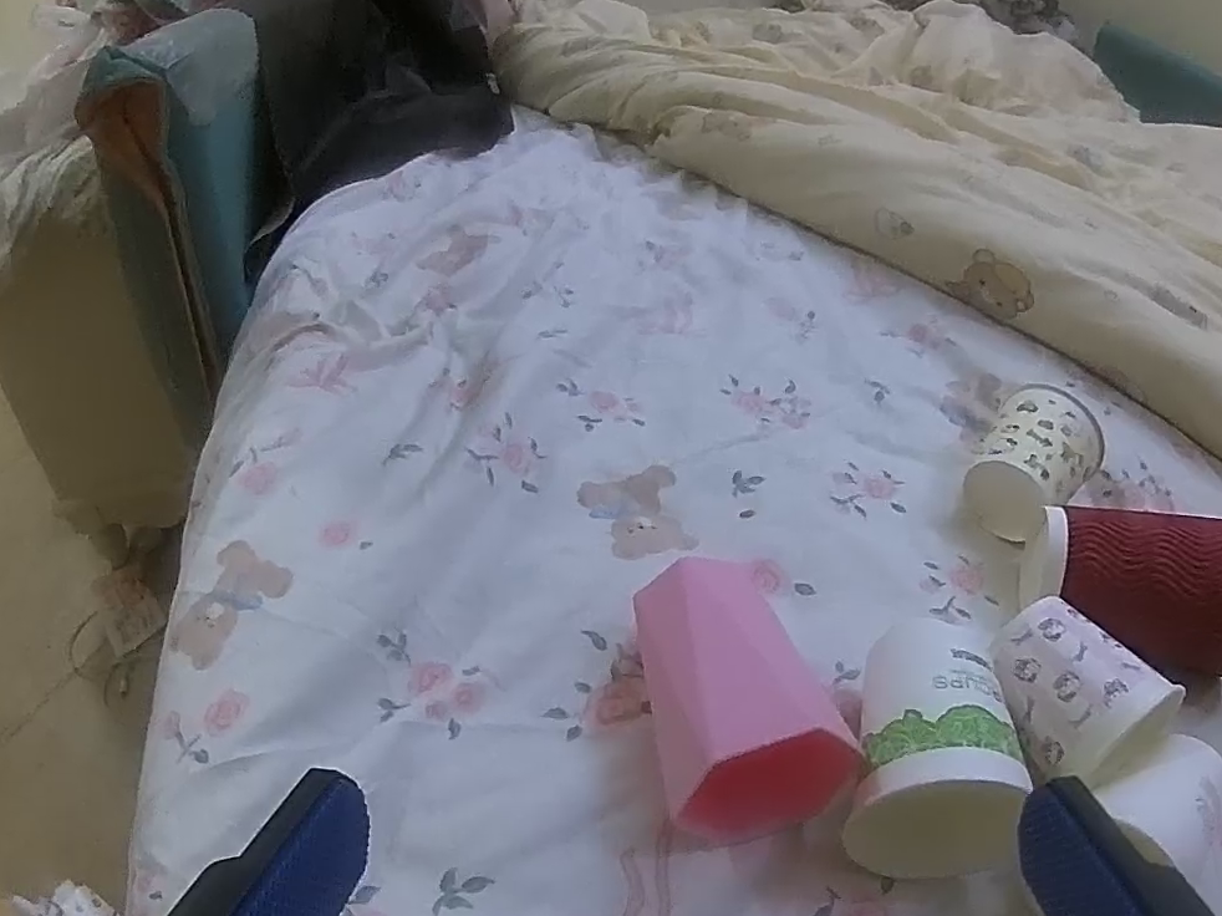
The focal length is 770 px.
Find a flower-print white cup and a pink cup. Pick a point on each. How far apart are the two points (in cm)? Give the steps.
Flower-print white cup: pixel (1091, 707), depth ≈ 25.9 cm
Pink cup: pixel (752, 736), depth ≈ 23.7 cm
Offset in the image plane ≈ 13.3 cm
Depth offset = 25.9 − 23.7 = 2.2 cm
Straight-line distance = √(offset in the image plane² + depth offset²) = √(13.3² + 2.2²) = 13.5 cm
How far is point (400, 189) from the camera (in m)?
0.568
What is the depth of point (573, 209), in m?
0.585
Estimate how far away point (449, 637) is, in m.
0.309
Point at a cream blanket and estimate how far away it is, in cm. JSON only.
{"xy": [1208, 269], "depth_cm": 55.2}
